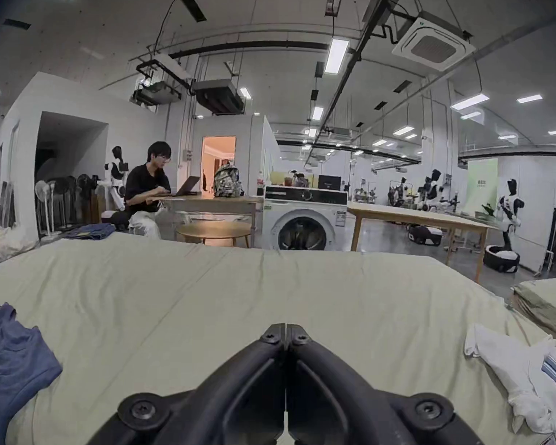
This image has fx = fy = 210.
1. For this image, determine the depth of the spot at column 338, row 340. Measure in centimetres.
35.0 cm
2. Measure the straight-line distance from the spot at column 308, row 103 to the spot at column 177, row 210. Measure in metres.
8.303 m
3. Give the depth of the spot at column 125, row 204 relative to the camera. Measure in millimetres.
1616 mm
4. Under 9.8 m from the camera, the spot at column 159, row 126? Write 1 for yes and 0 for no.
1
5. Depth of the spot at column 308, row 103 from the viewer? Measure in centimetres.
796.1 cm
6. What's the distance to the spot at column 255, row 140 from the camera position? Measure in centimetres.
615.3 cm
